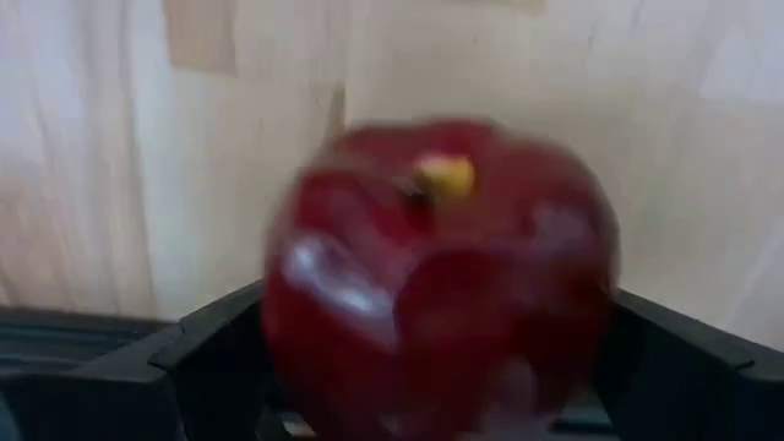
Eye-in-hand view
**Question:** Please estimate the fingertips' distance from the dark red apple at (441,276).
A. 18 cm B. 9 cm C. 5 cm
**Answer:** C

